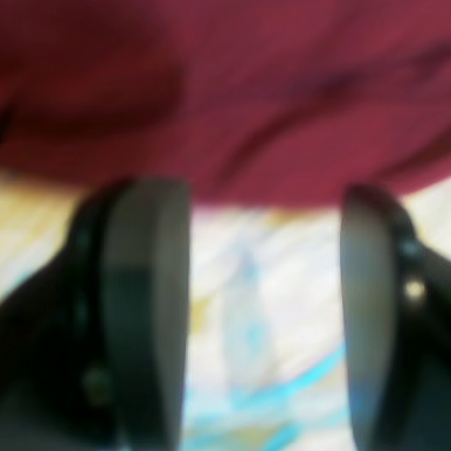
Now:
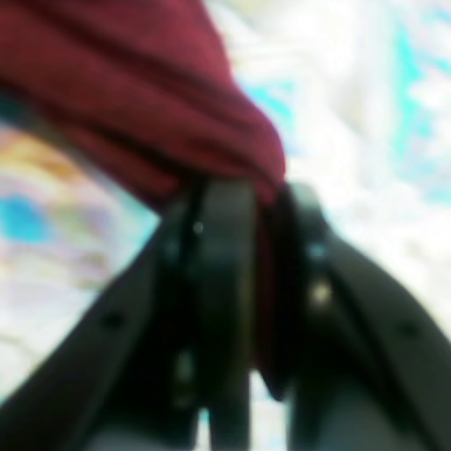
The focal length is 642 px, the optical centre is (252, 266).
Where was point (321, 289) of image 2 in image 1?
on the gripper
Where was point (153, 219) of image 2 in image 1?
out of view
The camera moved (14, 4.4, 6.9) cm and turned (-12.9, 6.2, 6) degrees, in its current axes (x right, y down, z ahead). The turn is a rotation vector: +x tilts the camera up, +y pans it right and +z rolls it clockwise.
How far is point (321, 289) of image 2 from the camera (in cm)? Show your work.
Same point in image 1: it moves with the camera, so can't triangulate
Depth by eye ≈ 9.1 cm
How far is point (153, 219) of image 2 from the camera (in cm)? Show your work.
Same point in image 1: out of view, so can't triangulate
Depth by eye ≈ 19.0 cm
